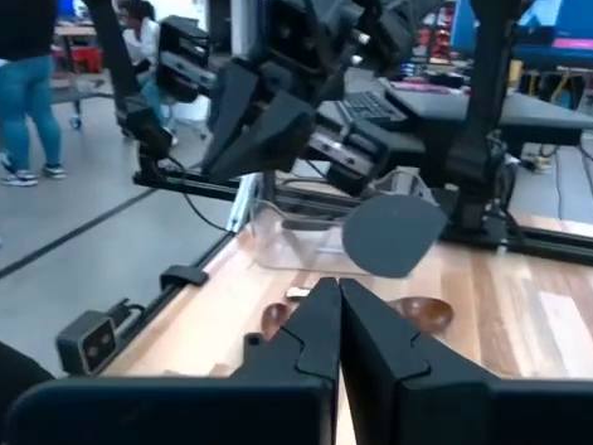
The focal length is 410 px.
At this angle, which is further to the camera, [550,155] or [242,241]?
[550,155]

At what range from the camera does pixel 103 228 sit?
2.497 metres

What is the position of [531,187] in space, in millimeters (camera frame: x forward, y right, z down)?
(3423, 1988, -298)

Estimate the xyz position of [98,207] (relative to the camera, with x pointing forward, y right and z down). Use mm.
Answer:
(2765, -1331, -102)

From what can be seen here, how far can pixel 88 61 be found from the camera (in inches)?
169.60

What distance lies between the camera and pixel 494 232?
67.4cm

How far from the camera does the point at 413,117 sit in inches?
40.14

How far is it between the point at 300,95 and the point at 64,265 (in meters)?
2.214

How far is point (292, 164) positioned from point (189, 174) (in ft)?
1.941

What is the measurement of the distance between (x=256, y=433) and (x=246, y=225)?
0.666 metres

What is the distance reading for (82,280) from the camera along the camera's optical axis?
2.015 m

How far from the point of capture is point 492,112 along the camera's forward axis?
0.581 metres

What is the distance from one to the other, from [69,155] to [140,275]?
7.269 feet

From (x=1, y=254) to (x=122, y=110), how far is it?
191.5 centimetres

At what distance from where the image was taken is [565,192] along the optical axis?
134.69 inches

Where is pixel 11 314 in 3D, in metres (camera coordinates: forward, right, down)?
(1.759, -1.226, 0.396)

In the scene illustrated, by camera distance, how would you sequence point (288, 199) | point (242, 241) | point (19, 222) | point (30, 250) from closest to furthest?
point (242, 241)
point (288, 199)
point (30, 250)
point (19, 222)

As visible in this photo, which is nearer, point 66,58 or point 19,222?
point 19,222

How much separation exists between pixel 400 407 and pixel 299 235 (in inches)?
22.35

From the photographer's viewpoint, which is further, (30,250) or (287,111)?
(30,250)

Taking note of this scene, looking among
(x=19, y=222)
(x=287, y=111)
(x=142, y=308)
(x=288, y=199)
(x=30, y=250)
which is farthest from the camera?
(x=19, y=222)

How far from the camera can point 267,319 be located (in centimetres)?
46.3

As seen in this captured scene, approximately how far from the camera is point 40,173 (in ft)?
10.643
